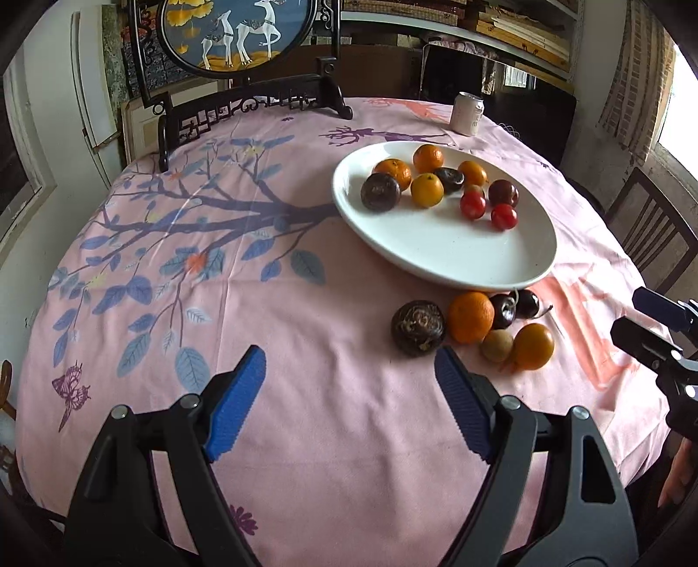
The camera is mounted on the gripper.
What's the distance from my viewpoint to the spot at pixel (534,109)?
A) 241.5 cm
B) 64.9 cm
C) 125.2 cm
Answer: C) 125.2 cm
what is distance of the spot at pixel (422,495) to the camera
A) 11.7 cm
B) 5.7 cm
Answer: A) 11.7 cm
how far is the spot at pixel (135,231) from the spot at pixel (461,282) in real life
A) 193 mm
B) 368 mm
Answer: B) 368 mm
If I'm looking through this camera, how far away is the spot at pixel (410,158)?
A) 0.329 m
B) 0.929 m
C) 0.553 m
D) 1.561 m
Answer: A) 0.329 m
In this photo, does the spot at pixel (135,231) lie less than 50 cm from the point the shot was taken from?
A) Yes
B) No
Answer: A) Yes
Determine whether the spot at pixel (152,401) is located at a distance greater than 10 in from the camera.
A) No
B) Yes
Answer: A) No
